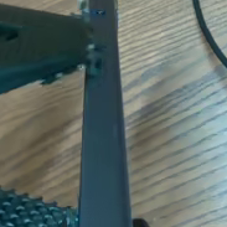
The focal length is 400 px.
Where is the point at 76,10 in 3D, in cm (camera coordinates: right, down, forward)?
(-3.2, -8.9, 34.4)

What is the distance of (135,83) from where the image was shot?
1.009 ft

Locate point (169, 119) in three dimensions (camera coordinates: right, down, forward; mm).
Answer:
(40, 4, 291)

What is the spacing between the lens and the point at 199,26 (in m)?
0.30

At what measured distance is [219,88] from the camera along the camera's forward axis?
0.938ft

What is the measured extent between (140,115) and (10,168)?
11.2 centimetres

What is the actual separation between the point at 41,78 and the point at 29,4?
11.93 inches

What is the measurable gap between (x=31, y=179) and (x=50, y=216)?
0.548 feet

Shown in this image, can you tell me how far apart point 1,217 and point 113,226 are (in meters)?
0.10

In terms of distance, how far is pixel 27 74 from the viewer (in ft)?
0.26

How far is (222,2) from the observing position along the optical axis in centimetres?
30.3

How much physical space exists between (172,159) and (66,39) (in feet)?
0.69

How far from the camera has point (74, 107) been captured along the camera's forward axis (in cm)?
31.8

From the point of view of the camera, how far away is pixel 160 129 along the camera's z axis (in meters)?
0.29

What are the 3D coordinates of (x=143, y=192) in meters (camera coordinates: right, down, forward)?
(0.021, 0.055, 0.283)

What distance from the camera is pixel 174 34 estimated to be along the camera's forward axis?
309 millimetres

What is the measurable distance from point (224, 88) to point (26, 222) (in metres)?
0.18

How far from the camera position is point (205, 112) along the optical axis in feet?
0.93
